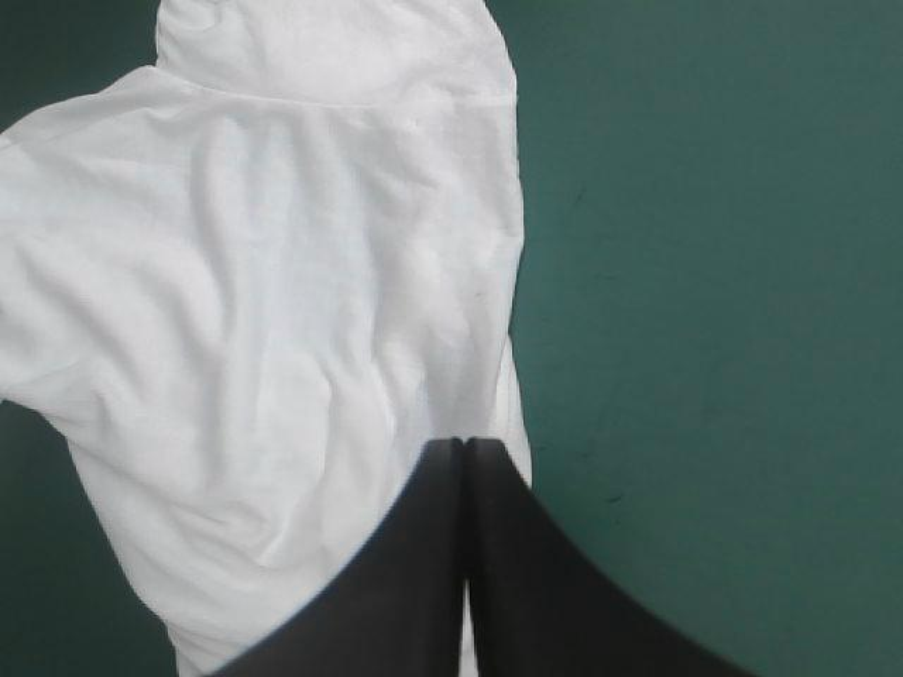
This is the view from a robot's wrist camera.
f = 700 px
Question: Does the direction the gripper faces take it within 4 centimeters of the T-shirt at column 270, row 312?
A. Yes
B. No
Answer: B

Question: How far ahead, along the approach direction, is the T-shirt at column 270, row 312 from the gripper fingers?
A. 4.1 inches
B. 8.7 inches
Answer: B

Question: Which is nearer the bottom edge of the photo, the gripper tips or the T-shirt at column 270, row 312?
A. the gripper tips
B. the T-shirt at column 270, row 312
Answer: A

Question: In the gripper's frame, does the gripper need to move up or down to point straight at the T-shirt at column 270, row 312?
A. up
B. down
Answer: B

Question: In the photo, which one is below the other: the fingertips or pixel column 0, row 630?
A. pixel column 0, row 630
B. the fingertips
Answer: A

